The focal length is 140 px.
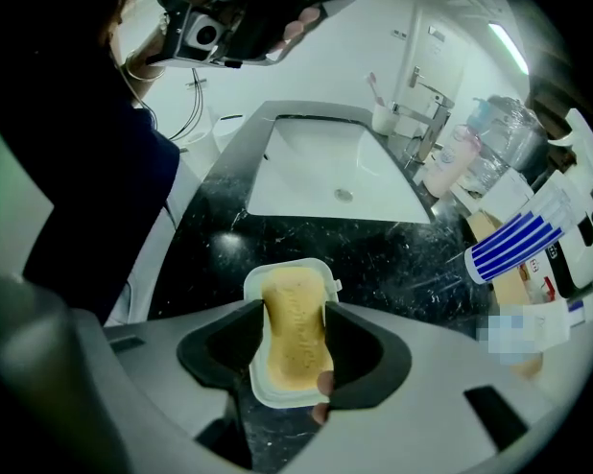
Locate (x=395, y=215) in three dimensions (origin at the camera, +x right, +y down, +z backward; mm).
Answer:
(198, -42, -254)

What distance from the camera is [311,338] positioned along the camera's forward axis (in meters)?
0.087

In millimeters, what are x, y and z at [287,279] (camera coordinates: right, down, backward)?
(-7, 32, -106)

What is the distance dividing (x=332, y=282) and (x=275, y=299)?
0.051 meters

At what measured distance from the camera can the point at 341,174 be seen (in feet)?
1.383

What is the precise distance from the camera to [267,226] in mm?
166

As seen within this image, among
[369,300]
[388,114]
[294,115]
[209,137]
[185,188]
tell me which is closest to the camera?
[369,300]

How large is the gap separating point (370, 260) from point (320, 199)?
10.19 inches

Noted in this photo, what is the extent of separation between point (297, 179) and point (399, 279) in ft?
1.058

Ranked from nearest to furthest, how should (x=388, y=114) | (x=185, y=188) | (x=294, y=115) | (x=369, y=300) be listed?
(x=369, y=300) → (x=185, y=188) → (x=388, y=114) → (x=294, y=115)

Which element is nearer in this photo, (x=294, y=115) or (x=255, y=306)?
(x=255, y=306)

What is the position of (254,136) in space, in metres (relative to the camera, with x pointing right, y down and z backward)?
(-0.097, -0.234, -0.289)

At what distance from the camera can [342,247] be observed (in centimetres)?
15.5

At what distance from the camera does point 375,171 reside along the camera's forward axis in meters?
0.346

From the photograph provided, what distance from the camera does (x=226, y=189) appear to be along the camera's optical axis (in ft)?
0.646

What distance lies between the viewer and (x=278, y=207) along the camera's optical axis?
25.3 cm

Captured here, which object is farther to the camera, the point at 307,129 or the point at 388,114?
the point at 307,129

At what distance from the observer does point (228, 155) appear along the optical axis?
0.801 ft

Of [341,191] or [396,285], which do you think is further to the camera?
[341,191]

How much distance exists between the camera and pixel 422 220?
7.85 inches

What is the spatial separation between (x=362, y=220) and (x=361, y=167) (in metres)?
0.329

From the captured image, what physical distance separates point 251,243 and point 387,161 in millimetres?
367

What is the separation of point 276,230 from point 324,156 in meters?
0.373
